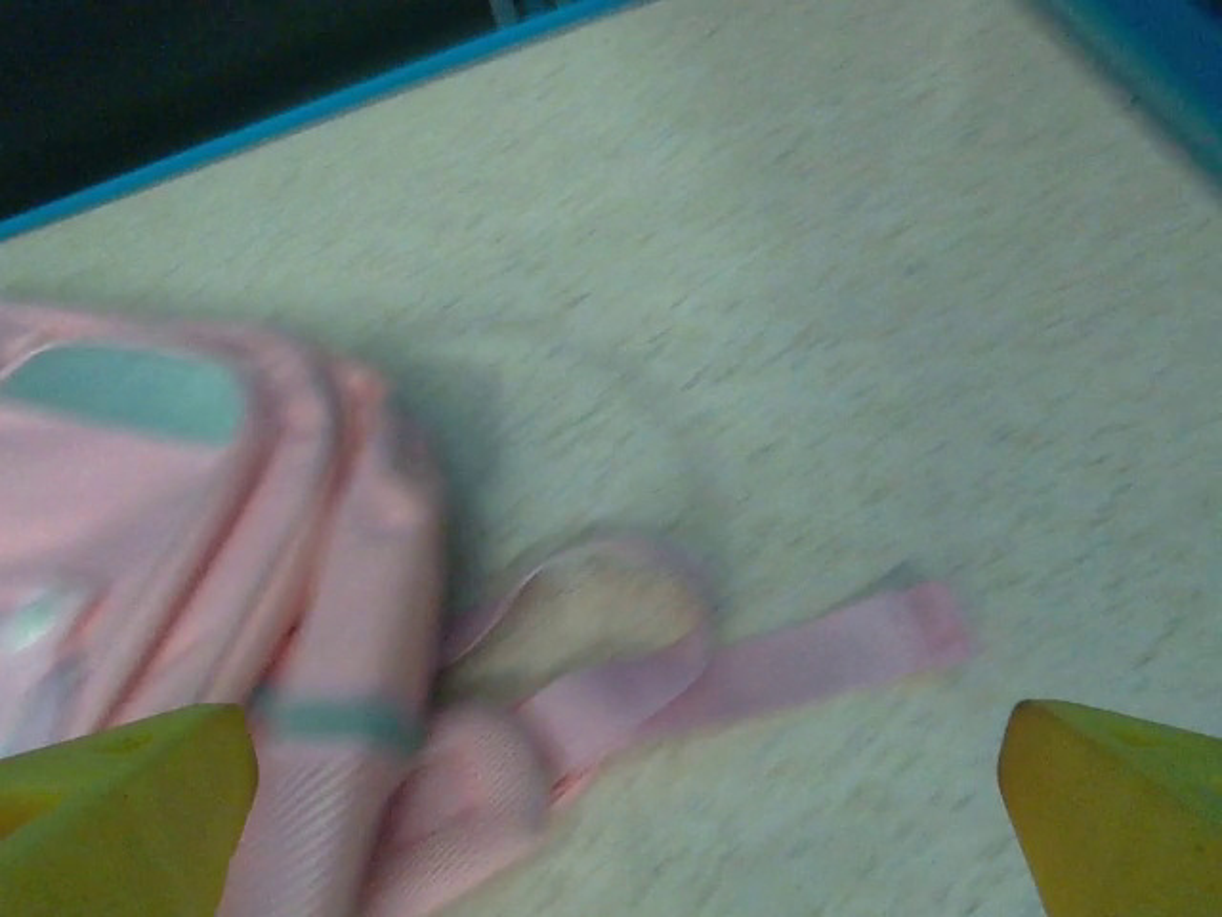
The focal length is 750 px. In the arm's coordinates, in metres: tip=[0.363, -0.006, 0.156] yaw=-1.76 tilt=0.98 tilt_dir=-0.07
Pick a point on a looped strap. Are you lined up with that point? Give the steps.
Looped strap: pixel (764, 660)
Going straight down, the gripper lands at: (716, 821)
Gap right in the picture ≈ 0.019 m
Gap up in the picture ≈ 0.046 m
Picture right, in the arm's axes = (cos(yaw), sin(yaw)) = (cos(-1.76), sin(-1.76)) = (-0.188, -0.982)
Picture up, in the arm's axes = (-sin(yaw), cos(yaw)) = (0.982, -0.188)
Move = gap right * picture right + gap up * picture up = 0.019 * (-0.188, -0.982) + 0.046 * (0.982, -0.188) = (0.042, -0.027) m
Goal = tip + move = (0.363, -0.006) + (0.042, -0.027) = (0.405, -0.033) m
Distance to move = sqrt(0.042^2 + (-0.027)^2) = 0.050 m
Lined up (within 0.02 m)? 0.050 >= 0.02, so no
